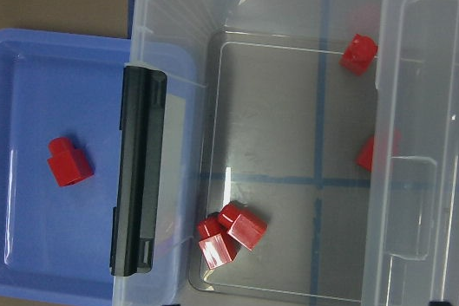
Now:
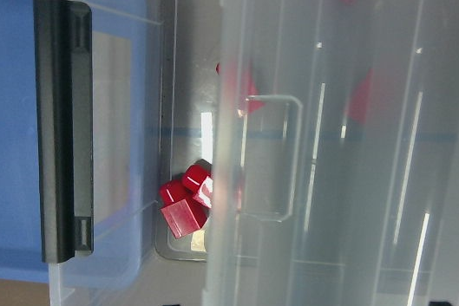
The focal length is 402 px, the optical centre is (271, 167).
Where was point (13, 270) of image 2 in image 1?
[62, 296]
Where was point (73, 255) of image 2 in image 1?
[135, 271]
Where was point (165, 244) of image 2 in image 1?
[198, 276]
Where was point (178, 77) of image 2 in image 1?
[217, 130]
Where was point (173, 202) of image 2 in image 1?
[209, 236]
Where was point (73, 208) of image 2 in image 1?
[139, 230]
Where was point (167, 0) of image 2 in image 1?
[211, 68]
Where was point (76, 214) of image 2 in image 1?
[141, 236]
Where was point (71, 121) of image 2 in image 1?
[145, 161]
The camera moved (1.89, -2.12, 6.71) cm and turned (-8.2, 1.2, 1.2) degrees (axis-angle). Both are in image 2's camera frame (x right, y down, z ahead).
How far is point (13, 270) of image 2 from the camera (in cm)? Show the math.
Same point in image 1: (62, 296)
Lens distortion: small
Without the rotation = (62, 296) rotated by (8.2, -1.2, -1.2) degrees = (61, 240)
Parallax in x = 61 - 13 = 48 px
Pixels from centre = 61 - 271 = -210 px
Depth = (focal length * move right - pixels from centre * move ahead) / parallax = (402 * 1.89 - (-210) * 6.71) / 48 = (759.78 - (-1409.1)) / 48 = 2168.88 / 48 = 45.2 cm
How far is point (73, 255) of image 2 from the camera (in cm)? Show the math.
Same point in image 1: (135, 271)
Lens distortion: small
Without the rotation = (135, 271) rotated by (8.2, -1.2, -1.2) degrees = (131, 215)
Parallax in x = 131 - 73 = 58 px
Pixels from centre = 131 - 271 = -140 px
Depth = (focal length * move right - pixels from centre * move ahead) / parallax = (402 * 1.89 - (-140) * 6.71) / 58 = (759.78 - (-939.4)) / 58 = 1699.18 / 58 = 29.3 cm
